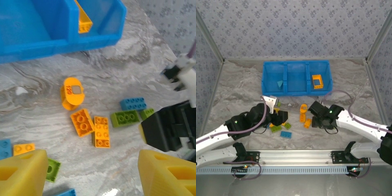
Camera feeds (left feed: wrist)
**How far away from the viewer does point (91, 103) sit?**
36.8 centimeters.

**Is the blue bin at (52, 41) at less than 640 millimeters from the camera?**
Yes.

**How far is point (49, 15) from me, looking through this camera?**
36.2 centimeters.

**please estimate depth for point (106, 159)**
32.5 centimeters.

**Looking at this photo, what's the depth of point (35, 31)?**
37.8 centimeters.

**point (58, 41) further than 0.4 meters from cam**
No.

